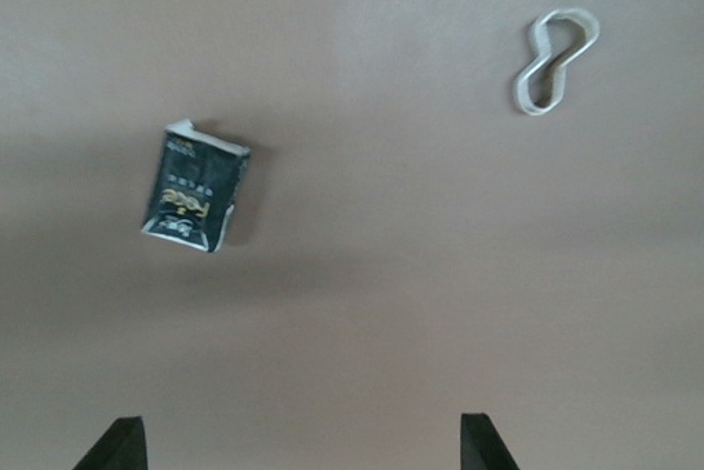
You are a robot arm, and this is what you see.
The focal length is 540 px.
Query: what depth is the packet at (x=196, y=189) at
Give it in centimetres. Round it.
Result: 35
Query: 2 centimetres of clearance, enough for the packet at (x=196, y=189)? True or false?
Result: false
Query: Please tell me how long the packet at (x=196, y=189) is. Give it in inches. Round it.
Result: 3
